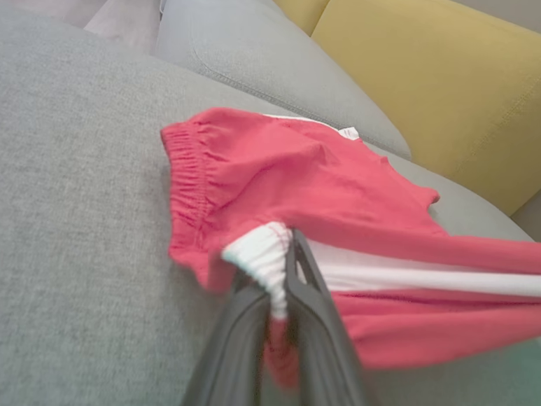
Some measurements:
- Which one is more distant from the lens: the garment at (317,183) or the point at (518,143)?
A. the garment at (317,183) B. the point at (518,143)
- B
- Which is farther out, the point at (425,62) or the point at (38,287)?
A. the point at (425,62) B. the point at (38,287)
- A
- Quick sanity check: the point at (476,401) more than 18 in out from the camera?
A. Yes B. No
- B
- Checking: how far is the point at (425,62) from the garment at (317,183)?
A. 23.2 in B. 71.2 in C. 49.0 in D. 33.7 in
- D
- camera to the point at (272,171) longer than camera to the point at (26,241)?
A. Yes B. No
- A
